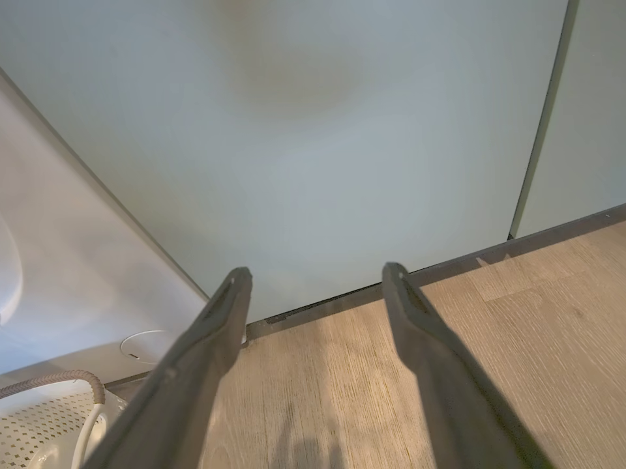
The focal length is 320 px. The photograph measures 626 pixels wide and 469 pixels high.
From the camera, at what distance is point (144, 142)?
0.257 metres

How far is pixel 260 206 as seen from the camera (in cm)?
32.6

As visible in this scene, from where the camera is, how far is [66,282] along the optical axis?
0.348m

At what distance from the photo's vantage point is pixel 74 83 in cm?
21.7

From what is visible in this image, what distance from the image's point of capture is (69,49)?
0.665 ft

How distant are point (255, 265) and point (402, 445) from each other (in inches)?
11.72

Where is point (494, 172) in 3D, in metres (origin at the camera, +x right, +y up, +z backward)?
(0.207, 0.071, -0.355)

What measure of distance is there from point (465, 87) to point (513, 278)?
0.364m

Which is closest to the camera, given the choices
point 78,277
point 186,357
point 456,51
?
point 186,357

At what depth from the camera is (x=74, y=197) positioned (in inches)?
10.94

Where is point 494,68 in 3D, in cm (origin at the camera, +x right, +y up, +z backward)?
(15.7, 14.4, -26.7)

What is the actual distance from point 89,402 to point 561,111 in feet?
2.326

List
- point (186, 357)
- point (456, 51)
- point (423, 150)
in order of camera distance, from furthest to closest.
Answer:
point (423, 150) > point (456, 51) > point (186, 357)

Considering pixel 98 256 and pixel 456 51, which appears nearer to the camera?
pixel 456 51

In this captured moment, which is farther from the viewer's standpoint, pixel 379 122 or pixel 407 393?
pixel 407 393

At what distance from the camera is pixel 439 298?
0.516m

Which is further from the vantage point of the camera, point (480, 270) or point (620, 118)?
point (480, 270)

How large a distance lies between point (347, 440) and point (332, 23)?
47.1cm

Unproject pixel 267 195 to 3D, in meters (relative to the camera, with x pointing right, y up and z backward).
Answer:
(-0.045, 0.039, -0.317)

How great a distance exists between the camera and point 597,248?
0.504 metres

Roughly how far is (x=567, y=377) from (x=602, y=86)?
1.158 ft

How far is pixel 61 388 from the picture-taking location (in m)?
0.433

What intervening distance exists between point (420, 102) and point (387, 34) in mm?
68
